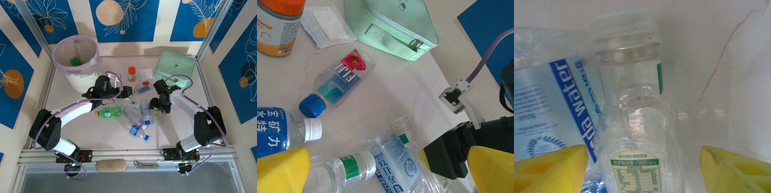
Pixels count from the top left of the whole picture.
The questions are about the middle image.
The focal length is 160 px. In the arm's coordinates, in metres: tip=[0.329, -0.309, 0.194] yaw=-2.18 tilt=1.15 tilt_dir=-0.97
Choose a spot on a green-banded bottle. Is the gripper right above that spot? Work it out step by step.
Green-banded bottle: at (348, 168)
Where the gripper would land: (321, 175)
Gap right in the image ≈ 0.035 m
Gap up in the image ≈ 0.010 m
Image right, in the arm's axes = (cos(yaw), sin(yaw)) = (cos(-2.18), sin(-2.18)) = (-0.572, -0.820)
Image up, in the arm's axes = (-sin(yaw), cos(yaw)) = (0.820, -0.572)
Move = gap right × image right + gap up × image up = 0.035 × (-0.572, -0.820) + 0.010 × (0.820, -0.572) = (-0.012, -0.034) m
New position = tip + move = (0.329, -0.309) + (-0.012, -0.034) = (0.317, -0.343) m
Distance to move = √((-0.012)² + (-0.034)²) = 0.036 m
Lined up (within 0.02 m)? 0.036 ≥ 0.02, so no
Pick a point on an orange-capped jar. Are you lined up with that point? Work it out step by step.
Orange-capped jar: at (279, 24)
Where the gripper would land: (321, 175)
Gap right in the image ≈ -0.097 m
Gap up in the image ≈ 0.160 m
Image right, in the arm's axes = (cos(yaw), sin(yaw)) = (cos(-2.18), sin(-2.18)) = (-0.572, -0.820)
Image up, in the arm's axes = (-sin(yaw), cos(yaw)) = (0.820, -0.572)
Move = gap right × image right + gap up × image up = -0.097 × (-0.572, -0.820) + 0.160 × (0.820, -0.572) = (0.187, -0.012) m
New position = tip + move = (0.329, -0.309) + (0.187, -0.012) = (0.516, -0.321) m
Distance to move = √(0.187² + (-0.012)²) = 0.187 m
Lined up (within 0.02 m)? 0.187 ≥ 0.02, so no
